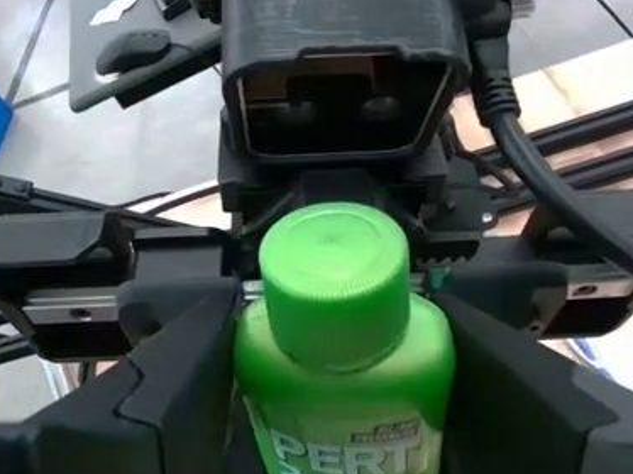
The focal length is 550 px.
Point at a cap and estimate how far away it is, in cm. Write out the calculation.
Location: (335, 246)
Endpoints: (334, 203), (334, 368)
Size in pixels = 368 − 203 = 165 px
Actual size ≈ 2.5 cm
Depth = focal length × actual size ÷ size in pixels = 550 × 2.5 ÷ 165 = 8.3 cm
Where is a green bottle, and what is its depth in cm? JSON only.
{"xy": [342, 337], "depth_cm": 7.6}
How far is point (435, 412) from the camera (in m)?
0.09
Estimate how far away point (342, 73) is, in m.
0.11
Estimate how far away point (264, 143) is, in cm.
13.5
